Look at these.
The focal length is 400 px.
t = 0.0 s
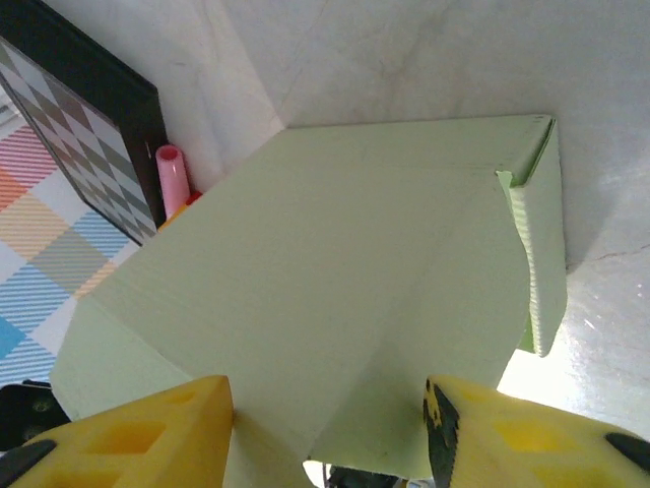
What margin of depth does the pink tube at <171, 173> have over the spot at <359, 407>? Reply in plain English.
The pink tube at <171, 173> is 27.1 cm farther back.
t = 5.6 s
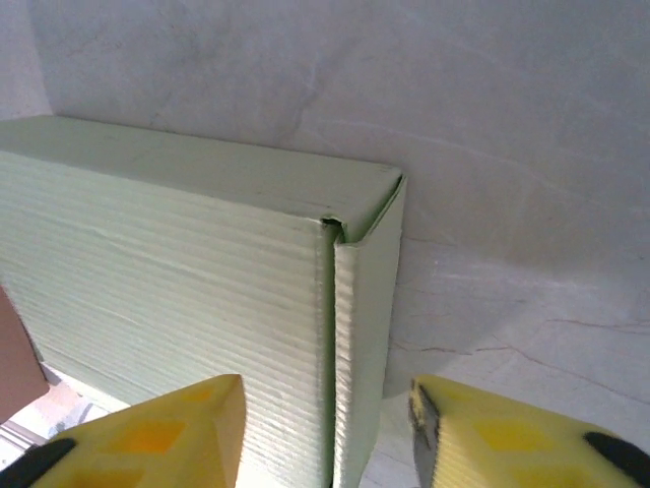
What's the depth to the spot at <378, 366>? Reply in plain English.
12.3 cm from the camera.
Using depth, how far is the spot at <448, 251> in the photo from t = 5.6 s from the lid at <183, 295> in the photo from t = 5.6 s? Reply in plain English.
Estimated: 7.3 cm.
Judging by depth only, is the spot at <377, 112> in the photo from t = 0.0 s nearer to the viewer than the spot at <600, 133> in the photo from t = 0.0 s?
no
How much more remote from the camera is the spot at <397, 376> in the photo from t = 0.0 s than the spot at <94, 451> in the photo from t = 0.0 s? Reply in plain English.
Around 3.7 cm deeper.
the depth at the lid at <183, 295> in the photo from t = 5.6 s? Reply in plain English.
About 10.5 cm from the camera.
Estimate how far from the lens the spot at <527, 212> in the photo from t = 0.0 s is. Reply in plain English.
It's roughly 13.6 cm from the lens.
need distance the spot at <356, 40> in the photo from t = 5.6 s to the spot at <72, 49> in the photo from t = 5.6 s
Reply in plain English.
Just about 10.7 cm.
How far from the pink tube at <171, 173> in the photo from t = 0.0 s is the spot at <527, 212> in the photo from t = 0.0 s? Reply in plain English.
They're about 31.1 cm apart.
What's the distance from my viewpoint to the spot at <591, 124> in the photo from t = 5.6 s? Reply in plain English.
Estimated at 8.2 cm.
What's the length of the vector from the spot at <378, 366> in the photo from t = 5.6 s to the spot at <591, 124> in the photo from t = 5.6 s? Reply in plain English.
Straight line: 8.4 cm.
